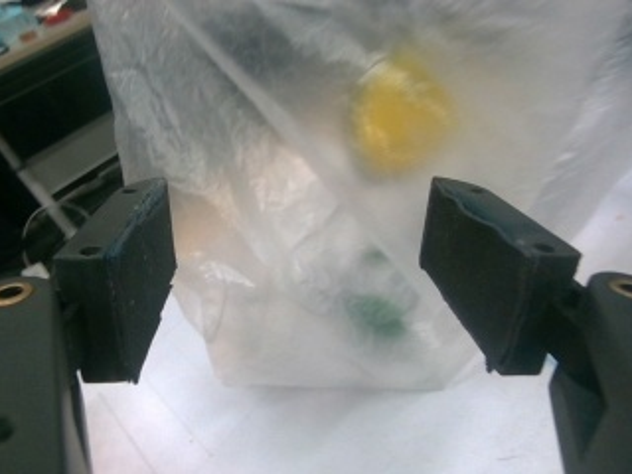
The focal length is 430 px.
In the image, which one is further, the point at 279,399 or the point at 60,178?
the point at 60,178

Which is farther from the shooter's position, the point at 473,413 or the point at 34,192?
the point at 34,192

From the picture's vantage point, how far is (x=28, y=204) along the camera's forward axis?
4.529ft

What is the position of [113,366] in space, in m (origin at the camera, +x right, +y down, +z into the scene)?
(-0.038, 0.025, 0.078)

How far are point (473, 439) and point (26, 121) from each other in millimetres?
1548

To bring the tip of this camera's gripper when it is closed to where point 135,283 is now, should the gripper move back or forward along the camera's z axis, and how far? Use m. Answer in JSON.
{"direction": "back", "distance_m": 0.025}

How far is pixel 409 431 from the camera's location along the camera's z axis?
0.240 metres

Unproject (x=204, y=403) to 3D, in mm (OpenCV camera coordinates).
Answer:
(-73, 109, 274)

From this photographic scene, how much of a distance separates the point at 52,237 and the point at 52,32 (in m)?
0.799

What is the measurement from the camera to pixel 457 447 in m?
0.230

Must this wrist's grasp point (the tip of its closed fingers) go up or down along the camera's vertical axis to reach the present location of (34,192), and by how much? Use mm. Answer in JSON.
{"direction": "up", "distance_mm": 144}

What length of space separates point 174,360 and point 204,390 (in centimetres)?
3.8

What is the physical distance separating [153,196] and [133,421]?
235mm

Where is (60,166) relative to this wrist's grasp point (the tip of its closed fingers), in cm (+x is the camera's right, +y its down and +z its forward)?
(-88.7, -24.1, 131.0)

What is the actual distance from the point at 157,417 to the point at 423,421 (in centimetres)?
16.7

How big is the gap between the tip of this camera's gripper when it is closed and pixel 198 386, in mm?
219

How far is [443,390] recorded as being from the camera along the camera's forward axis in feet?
0.829

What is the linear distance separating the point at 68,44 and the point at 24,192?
72.6cm

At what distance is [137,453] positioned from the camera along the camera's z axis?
0.257 metres

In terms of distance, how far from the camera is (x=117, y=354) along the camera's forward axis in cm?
7.7

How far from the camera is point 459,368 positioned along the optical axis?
0.253 meters

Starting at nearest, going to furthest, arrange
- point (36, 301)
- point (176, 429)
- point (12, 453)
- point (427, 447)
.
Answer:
point (12, 453)
point (36, 301)
point (427, 447)
point (176, 429)

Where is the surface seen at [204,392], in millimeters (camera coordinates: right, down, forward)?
(-75, 104, 280)

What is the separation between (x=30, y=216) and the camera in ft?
4.569

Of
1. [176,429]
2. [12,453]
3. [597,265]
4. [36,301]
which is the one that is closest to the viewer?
[12,453]

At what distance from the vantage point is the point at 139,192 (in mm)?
100

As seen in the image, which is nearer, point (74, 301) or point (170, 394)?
point (74, 301)
